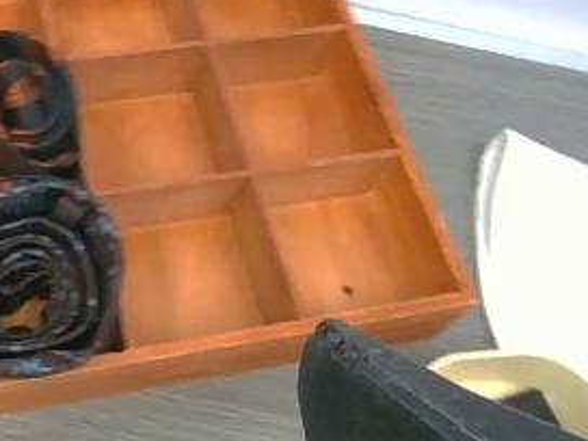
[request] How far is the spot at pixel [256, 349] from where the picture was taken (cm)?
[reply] Close to 45.4 cm.
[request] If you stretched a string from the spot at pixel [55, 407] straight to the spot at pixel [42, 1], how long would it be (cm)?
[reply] About 22.5 cm, straight-line.
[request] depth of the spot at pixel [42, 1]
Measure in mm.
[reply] Its depth is about 508 mm.
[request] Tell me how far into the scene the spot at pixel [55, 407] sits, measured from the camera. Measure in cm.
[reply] 44.3 cm.
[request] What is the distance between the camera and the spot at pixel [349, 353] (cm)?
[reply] It's 13.3 cm away.
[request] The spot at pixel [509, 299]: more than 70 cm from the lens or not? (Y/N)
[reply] N
